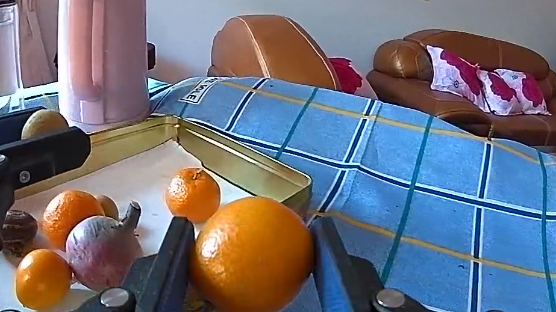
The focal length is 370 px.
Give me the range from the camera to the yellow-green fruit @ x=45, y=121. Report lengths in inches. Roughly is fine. Somewhere near 6 in.
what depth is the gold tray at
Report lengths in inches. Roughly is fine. The depth is 14 in.
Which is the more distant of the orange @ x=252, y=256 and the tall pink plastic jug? the tall pink plastic jug
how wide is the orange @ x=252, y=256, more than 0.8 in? yes
